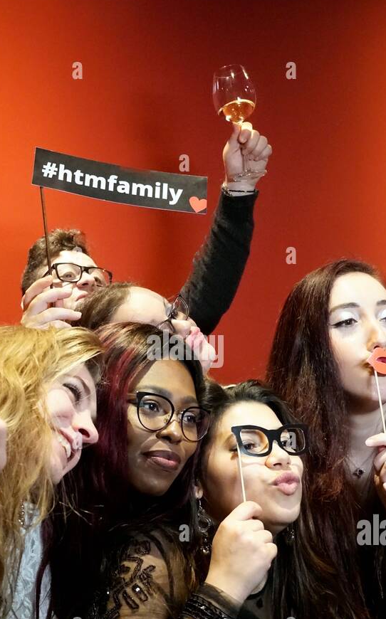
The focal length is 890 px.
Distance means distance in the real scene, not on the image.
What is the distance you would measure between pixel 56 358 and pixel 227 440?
1.33ft

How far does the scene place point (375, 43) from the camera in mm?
3587

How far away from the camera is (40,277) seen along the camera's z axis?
2.73m

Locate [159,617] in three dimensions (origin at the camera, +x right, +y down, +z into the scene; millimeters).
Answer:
(-58, 531, 1498)

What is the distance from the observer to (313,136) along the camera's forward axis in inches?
137

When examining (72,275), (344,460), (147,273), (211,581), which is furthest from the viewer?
(147,273)

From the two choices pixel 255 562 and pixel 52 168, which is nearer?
pixel 255 562

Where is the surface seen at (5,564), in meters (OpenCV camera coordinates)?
(-0.33, 0.44, 1.52)

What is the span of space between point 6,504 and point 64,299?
1.05 meters

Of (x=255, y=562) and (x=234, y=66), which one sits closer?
(x=255, y=562)

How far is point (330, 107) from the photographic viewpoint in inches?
138

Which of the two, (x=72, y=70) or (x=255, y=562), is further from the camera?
(x=72, y=70)

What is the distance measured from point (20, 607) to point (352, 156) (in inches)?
93.6

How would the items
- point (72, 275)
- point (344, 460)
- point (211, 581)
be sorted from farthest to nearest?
point (72, 275) → point (344, 460) → point (211, 581)

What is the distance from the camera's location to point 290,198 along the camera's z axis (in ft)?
11.2

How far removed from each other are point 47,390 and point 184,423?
0.32m

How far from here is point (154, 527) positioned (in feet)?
5.44

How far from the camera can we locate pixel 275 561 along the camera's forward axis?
6.24 feet

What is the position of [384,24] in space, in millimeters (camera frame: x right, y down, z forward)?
(753, -1115, 3614)

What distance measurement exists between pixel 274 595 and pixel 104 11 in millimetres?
2286

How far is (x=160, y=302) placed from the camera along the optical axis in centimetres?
232

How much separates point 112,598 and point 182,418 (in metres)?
0.40

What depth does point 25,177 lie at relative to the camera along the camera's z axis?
3103mm
